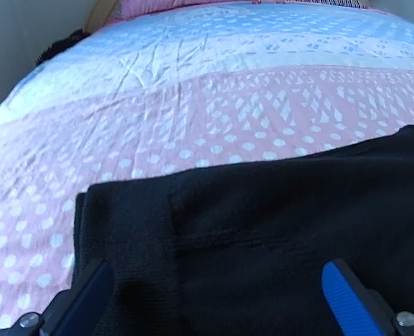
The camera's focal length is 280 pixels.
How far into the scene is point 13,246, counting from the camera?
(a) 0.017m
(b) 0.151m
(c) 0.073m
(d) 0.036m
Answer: b
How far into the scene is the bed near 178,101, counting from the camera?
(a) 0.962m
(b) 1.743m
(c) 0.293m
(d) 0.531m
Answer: c
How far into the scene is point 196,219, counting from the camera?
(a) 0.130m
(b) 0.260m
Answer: a
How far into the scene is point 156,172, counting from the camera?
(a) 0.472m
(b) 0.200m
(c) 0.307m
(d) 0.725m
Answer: b
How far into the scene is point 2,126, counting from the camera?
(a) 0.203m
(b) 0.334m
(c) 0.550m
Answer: b
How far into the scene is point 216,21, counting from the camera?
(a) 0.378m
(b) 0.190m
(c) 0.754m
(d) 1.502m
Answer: c
